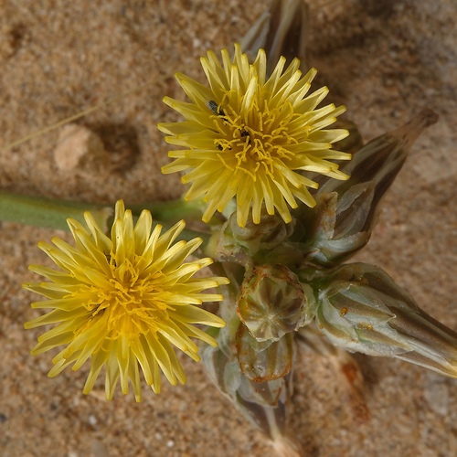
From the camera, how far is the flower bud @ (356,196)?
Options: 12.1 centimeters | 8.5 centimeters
8.5 centimeters

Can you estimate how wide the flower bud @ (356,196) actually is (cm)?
0.6 centimeters.

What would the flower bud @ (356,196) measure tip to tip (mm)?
16 millimeters.

